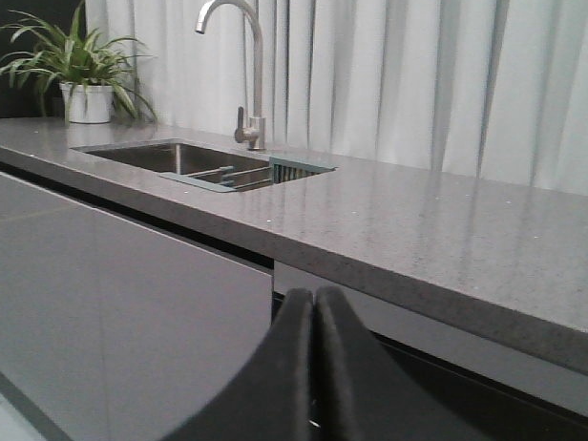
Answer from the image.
[request] Distance of the point at (251,173) from camera < 200 cm?
[reply] yes
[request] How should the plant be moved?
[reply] Grip it by its white pot and keep it upright, taking care not to crush the leaves.
[request] need distance the point at (251,173) to the spot at pixel (228,266)
Give it in cm.
[reply] About 49 cm.
[request] Next, the distance between the potted plant at (83,69) and the curved faucet at (258,65). Give it in cm.
[reply] That's roughly 71 cm.
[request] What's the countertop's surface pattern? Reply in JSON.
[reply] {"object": "countertop", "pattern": "fine speckles"}
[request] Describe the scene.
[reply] A low view looks along a grey kitchen counter with a sink set into it and a tall tap behind. A leafy potted plant stands at the far left, and white curtains hang along the back. Below the counter are grey cabinet fronts, with a dark pointed shape at the bottom of the view.
[request] In terms of distance to the camera, which is greater: the curved faucet at (258,65) or the potted plant at (83,69)?
[reply] It would be the potted plant.
